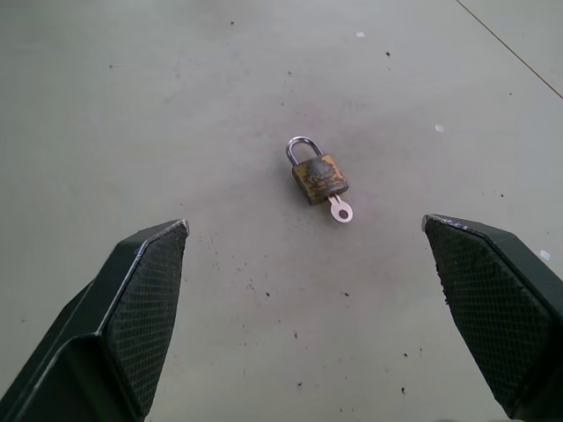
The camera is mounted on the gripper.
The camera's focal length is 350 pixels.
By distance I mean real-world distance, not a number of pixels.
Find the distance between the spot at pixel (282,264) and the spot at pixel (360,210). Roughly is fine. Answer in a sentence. I get 2in.
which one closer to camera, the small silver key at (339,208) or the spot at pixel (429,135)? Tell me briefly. The small silver key at (339,208), I think.
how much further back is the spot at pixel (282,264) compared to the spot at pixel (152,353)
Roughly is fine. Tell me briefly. Around 4in deeper.
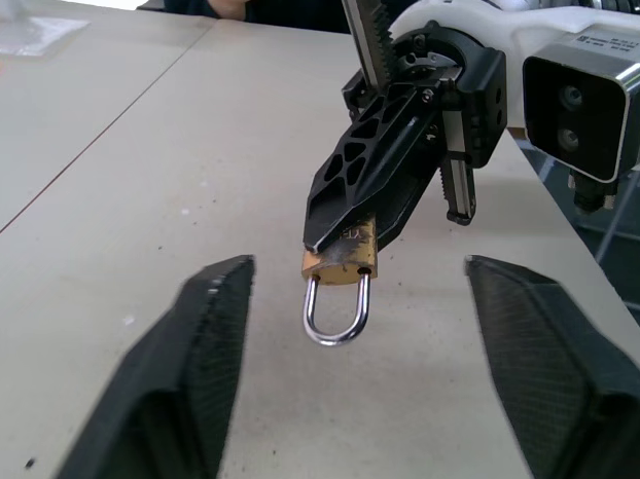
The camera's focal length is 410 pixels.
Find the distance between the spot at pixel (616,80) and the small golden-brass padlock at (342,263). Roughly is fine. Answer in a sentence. I get 4in.
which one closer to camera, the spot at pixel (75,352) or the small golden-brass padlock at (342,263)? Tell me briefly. The small golden-brass padlock at (342,263), I think.
